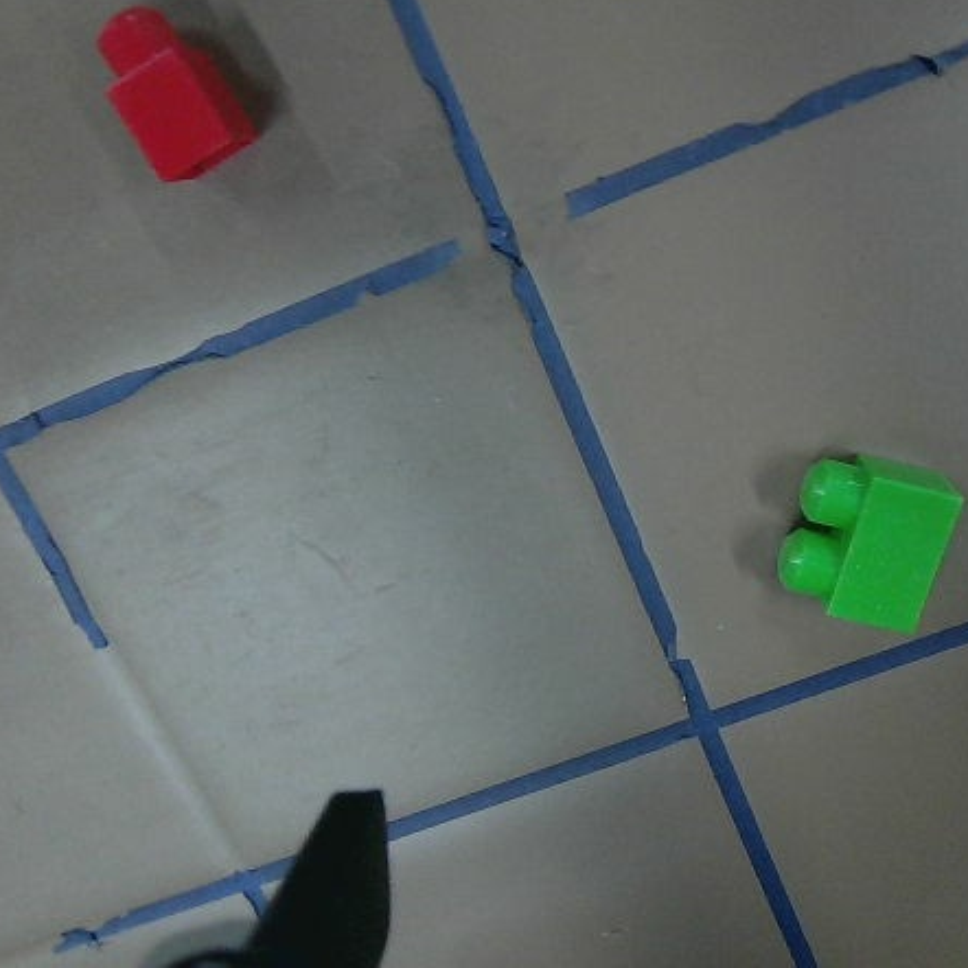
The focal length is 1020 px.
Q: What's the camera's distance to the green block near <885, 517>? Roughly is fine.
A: ~0.40 m
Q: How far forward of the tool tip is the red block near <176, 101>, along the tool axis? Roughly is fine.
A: ~0.22 m
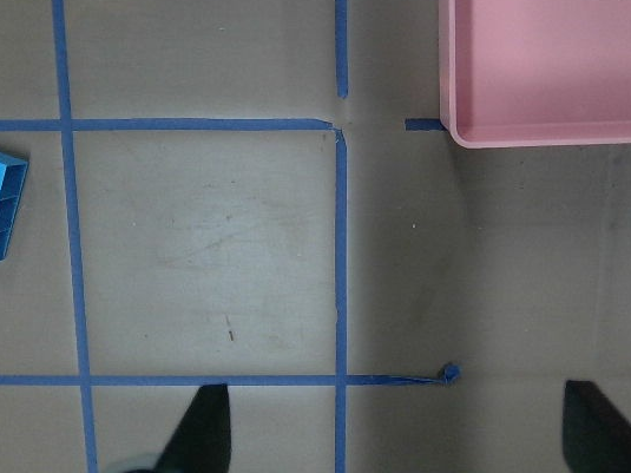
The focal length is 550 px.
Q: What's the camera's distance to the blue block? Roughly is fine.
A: ~0.45 m
